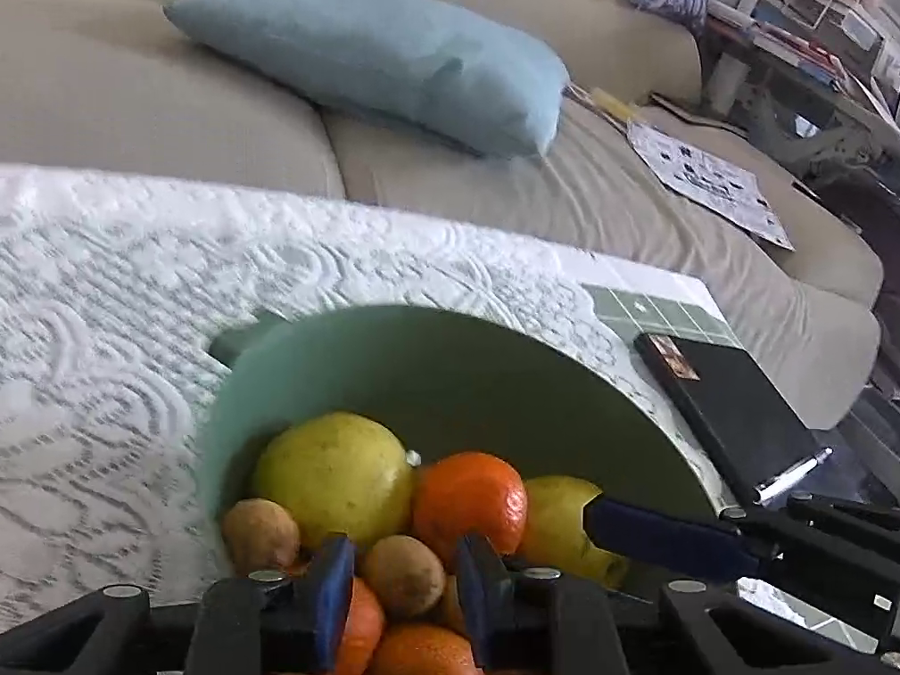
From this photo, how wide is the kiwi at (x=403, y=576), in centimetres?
Roughly 2.4cm.
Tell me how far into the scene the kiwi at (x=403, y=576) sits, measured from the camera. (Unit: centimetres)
Roughly 20.6cm.
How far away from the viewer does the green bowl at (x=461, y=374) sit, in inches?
Roughly 11.5in.
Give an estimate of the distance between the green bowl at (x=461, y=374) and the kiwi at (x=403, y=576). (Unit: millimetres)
Roughly 111mm.
